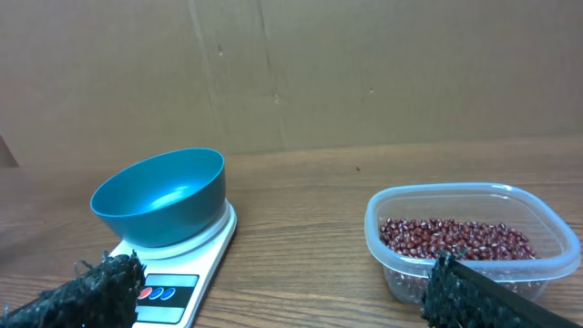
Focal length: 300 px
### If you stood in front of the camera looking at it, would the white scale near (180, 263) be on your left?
no

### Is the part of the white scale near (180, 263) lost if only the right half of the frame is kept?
yes

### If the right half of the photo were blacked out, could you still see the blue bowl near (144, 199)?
yes

